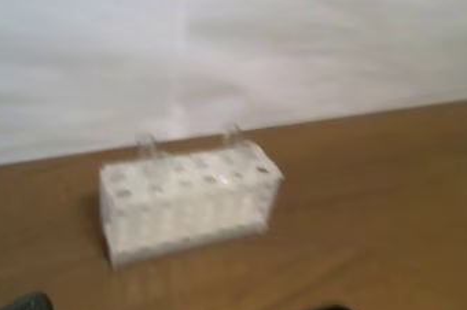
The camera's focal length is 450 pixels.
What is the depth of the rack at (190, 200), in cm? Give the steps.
Actual size: about 19.0 cm
Edges: (100, 216), (280, 184)
Size in pixels = sqrt((280 - 100)^2 + (216 - 184)^2) = 183 px
Distance = focal length * actual size / size in pixels = 450 * 19.0 / 183 = 46.7 cm
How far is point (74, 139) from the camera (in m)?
0.57
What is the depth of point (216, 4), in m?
0.54
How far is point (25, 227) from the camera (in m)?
0.48
